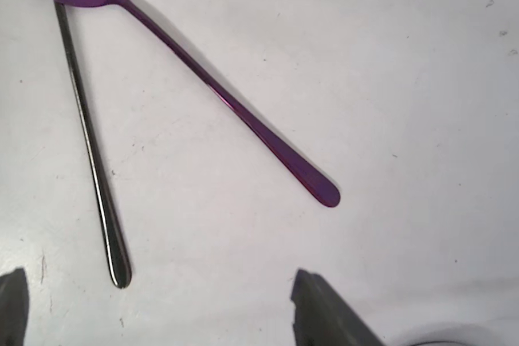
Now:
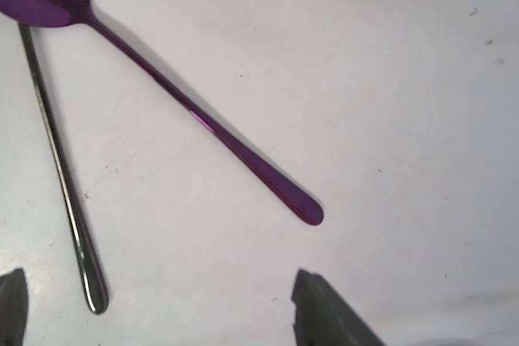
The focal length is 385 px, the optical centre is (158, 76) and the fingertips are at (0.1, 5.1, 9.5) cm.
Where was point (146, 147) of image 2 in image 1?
[172, 126]
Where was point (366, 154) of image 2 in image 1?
[382, 139]
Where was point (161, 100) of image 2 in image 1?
[188, 81]
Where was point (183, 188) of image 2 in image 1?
[205, 167]
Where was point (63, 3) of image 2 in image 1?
out of view
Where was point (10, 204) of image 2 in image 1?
[39, 178]
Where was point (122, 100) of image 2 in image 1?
[150, 80]
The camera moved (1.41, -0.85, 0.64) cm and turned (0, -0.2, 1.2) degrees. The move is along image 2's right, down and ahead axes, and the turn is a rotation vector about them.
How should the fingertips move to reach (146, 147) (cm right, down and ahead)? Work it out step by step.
Same point in image 1: (172, 126)
Lens distortion: small
With the camera's turn undone = (172, 126) rotated by (0, 0.2, -1.2) degrees = (174, 126)
Parallax in x = 174 - 146 = 28 px
Pixels from centre = 174 - 158 = 16 px
Depth = (focal length × move right - pixels from centre × move ahead) / parallax = (385 × 1.41 - 16 × 0.64) / 28 = (542.85 - 10.24) / 28 = 532.61 / 28 = 19.0 cm
Right of the camera ≈ -0.6 cm
Down from the camera ≈ 3.3 cm
Offset = (right, down, depth) - fingertips = (-0.6, 3.3, 19.0) - (0.1, 5.1, 9.5) = (-0.7, -1.8, 9.5) cm
Between the fingers? no
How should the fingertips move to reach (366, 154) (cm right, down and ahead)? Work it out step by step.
Same point in image 1: (382, 139)
Lens distortion: small, but non-square pixels can throw off triangulation
Estimated depth ≈ 20.3 cm
Right of the camera ≈ 11.0 cm
Down from the camera ≈ 3.9 cm
Offset = (right, down, depth) - fingertips = (11.0, 3.9, 20.3) - (0.1, 5.1, 9.5) = (10.9, -1.2, 10.8) cm
Between the fingers? no
